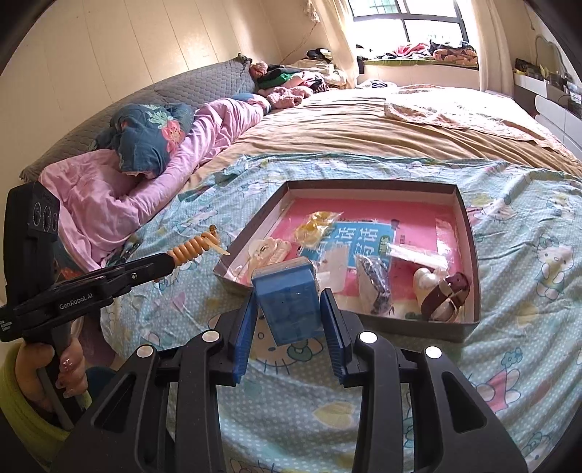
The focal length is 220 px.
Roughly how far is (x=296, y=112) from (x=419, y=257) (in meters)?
1.21

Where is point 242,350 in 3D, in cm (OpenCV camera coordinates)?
(-1.8, 4.3, 7.9)

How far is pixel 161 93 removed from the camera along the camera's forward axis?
116.5cm

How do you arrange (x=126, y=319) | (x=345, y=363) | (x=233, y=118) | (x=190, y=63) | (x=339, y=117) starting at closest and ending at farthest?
1. (x=345, y=363)
2. (x=126, y=319)
3. (x=339, y=117)
4. (x=233, y=118)
5. (x=190, y=63)

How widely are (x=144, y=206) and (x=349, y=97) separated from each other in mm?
1235

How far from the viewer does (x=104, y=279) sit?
106mm

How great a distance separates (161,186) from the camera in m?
0.61

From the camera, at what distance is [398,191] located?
319 millimetres

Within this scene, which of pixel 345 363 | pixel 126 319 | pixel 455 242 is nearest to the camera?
pixel 345 363

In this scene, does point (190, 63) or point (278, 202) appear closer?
point (278, 202)

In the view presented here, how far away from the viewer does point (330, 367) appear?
0.606 feet

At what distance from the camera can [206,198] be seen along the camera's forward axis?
0.57m

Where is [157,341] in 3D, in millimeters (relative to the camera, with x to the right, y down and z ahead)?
(-188, 146, 254)

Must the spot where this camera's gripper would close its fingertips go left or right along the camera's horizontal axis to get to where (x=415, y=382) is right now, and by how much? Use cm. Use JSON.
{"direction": "right", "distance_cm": 4.5}

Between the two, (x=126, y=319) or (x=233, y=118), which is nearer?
(x=126, y=319)

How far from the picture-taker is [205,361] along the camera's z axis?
0.210 ft

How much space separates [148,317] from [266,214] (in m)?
0.26

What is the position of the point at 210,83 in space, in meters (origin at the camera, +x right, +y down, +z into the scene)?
(-0.652, -1.300, 1.441)

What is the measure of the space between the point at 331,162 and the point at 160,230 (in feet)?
1.46

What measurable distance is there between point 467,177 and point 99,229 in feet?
2.76

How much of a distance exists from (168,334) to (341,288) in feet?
0.79

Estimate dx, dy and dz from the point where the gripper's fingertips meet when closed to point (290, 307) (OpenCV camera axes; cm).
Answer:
(0.0, -0.4, -2.4)

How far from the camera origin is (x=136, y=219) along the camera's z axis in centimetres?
51.8

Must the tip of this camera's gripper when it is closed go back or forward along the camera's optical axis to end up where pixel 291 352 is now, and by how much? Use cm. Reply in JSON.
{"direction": "forward", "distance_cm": 7.8}

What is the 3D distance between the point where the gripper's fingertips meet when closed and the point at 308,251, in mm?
178

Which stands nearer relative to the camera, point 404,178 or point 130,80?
point 404,178

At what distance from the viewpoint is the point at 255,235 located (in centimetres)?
34.5
